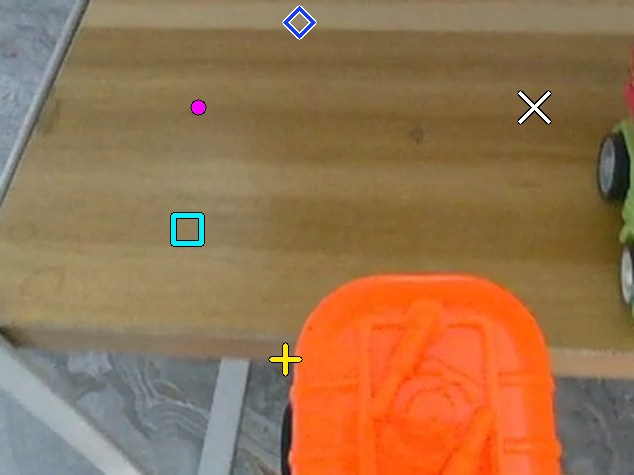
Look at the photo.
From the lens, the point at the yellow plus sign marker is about 139 mm away.
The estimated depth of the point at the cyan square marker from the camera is 152 mm.
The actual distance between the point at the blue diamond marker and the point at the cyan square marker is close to 61 mm.
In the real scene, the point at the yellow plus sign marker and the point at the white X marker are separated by 74 mm, point to point.
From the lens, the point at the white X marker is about 157 mm away.
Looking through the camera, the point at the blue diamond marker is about 180 mm away.
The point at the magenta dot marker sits 169 mm from the camera.
